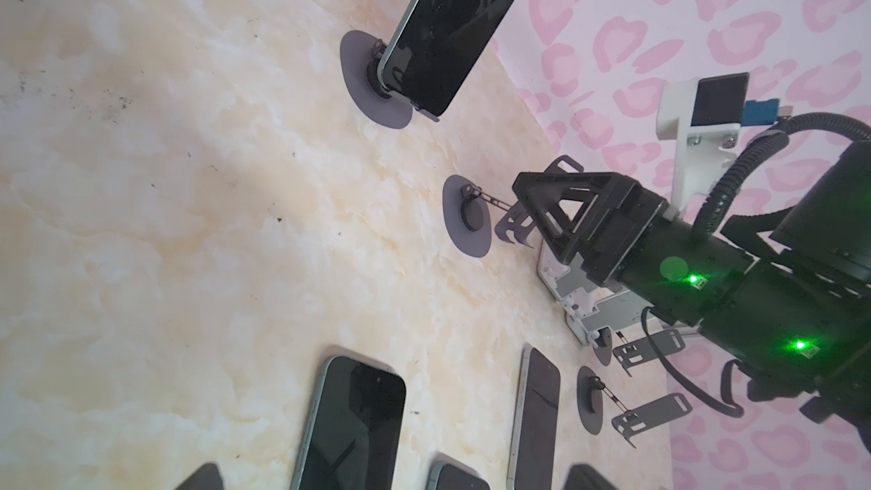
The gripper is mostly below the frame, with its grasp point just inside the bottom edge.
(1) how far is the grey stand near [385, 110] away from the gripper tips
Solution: about 0.301 meters
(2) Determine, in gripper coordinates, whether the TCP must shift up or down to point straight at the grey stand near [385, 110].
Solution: up
